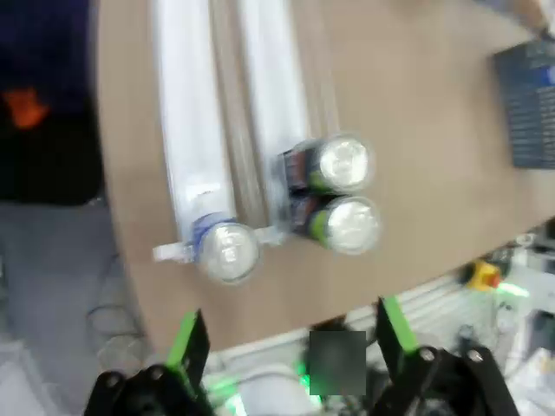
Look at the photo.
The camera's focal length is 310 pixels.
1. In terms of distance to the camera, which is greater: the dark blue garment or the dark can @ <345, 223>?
dark blue garment
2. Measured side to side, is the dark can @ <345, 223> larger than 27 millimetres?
Yes.
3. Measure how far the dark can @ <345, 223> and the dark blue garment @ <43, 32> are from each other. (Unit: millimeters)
766
